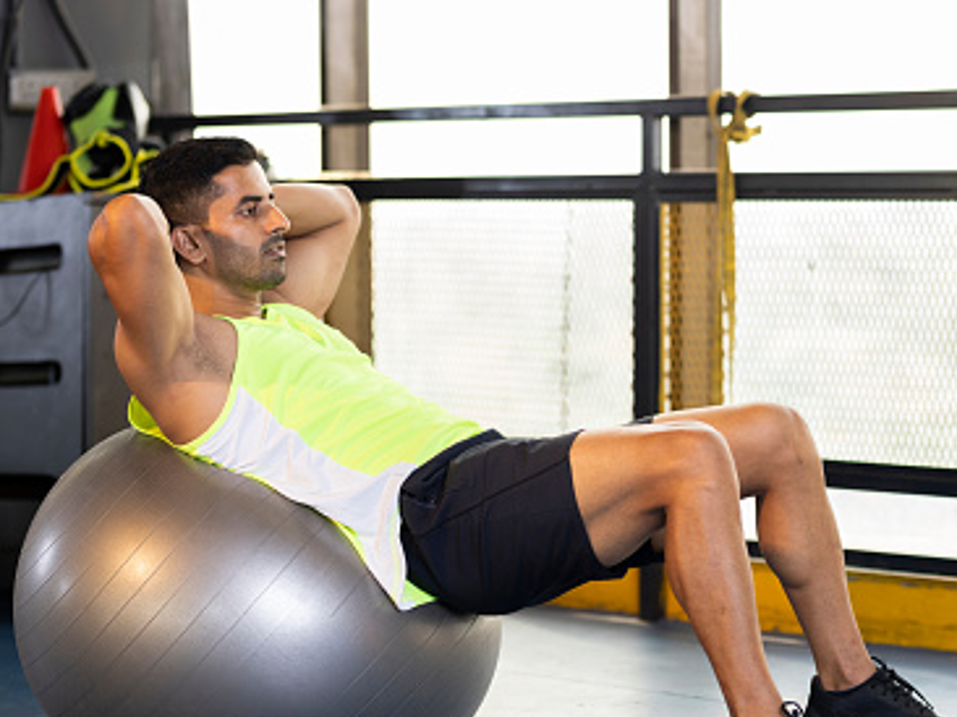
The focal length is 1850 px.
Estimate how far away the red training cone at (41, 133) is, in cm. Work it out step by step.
Opposite edges: (54, 86), (29, 192)
True span ≈ 29.3 cm
Span in pixels = sqrt((54 - 29)^2 + (192 - 86)^2) = 109 px
Distance = focal length * true span / span in pixels = 1850 * 29.3 / 109 = 497.3 cm
